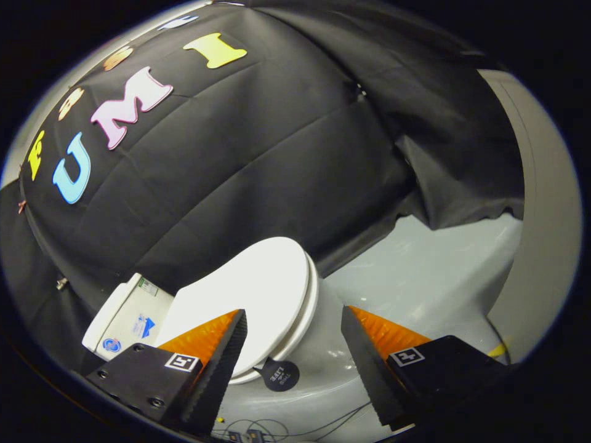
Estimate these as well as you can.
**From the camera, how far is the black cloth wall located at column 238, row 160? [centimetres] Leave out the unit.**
62.7

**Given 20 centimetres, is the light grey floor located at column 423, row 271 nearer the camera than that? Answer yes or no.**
no

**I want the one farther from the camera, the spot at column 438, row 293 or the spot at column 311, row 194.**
spot at column 311, row 194

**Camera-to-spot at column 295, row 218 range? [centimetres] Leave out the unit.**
73.6

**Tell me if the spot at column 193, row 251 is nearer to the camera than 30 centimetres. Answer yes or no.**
no

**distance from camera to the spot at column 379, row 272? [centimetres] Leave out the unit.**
60.5

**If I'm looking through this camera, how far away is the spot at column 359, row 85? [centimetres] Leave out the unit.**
60.9

